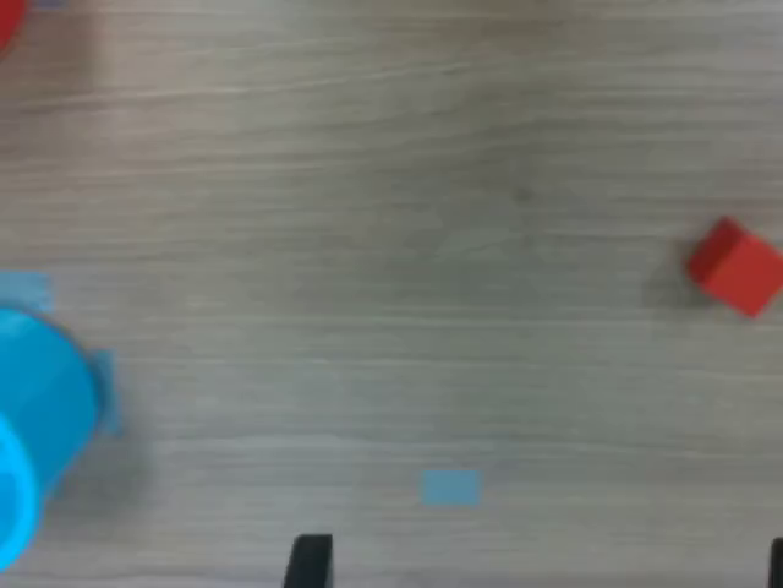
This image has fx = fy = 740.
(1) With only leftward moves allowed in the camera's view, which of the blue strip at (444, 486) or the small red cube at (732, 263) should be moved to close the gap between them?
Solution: The small red cube
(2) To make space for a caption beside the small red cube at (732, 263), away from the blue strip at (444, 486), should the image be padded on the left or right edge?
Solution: Right
